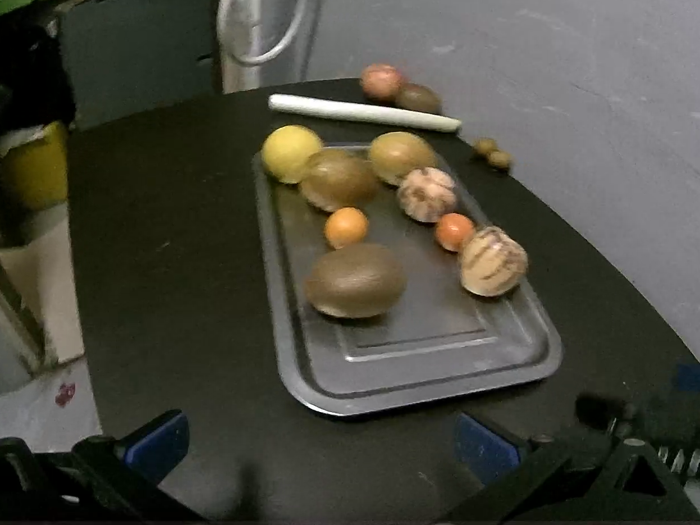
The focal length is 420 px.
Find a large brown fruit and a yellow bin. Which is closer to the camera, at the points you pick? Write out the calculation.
Large brown fruit: at (353, 280), depth ~ 27.0 cm
Yellow bin: at (35, 164), depth ~ 130.4 cm
Depths: 27.0 < 130.4
Closer to the camera: large brown fruit
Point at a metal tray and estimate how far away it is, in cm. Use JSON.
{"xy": [430, 373], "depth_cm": 27.8}
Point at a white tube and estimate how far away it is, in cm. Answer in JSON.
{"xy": [363, 111], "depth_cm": 49.2}
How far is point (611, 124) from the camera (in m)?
0.316
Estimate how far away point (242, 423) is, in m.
0.248
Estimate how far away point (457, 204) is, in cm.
39.6
